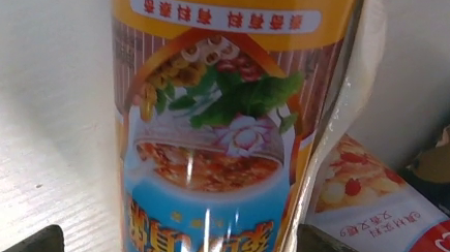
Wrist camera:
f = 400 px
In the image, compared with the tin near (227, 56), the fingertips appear lower.
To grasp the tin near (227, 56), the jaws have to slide right.
